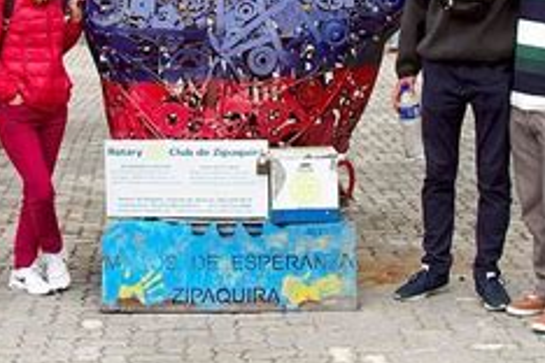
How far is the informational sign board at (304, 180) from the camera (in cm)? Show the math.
Opposite edges: (304, 147), (304, 222)
Actual size ≈ 28.5 cm
Size in pixels = 222 − 147 = 75 px
Focal length ≈ 1290 px
Distance from the camera = focal length × actual size ÷ size in pixels = 1290 × 28.5 ÷ 75 = 490.2 cm
